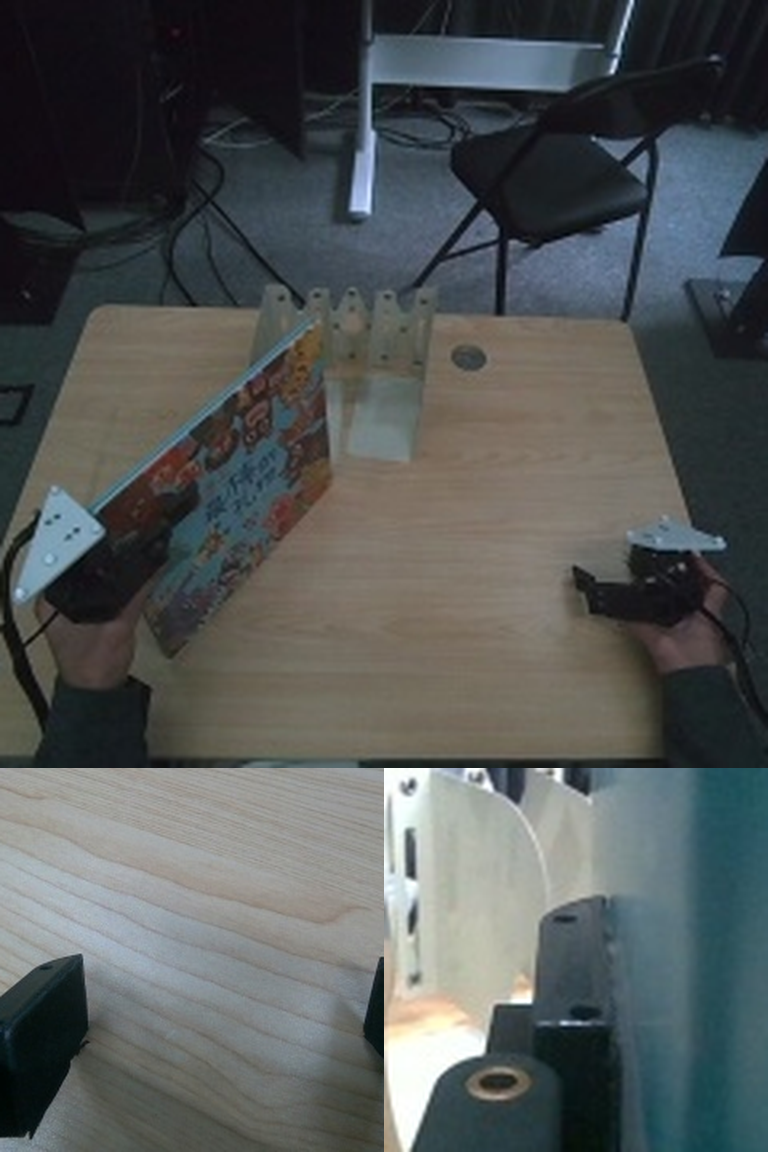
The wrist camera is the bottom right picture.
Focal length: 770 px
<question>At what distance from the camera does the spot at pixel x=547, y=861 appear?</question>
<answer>43.4 cm</answer>
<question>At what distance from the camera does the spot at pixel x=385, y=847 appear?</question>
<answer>40.8 cm</answer>
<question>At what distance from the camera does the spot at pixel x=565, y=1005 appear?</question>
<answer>9.7 cm</answer>
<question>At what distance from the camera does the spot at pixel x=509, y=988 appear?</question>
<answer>40.5 cm</answer>
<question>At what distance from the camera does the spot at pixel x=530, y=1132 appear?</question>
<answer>7.3 cm</answer>
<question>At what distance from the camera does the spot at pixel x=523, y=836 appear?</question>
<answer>35.9 cm</answer>
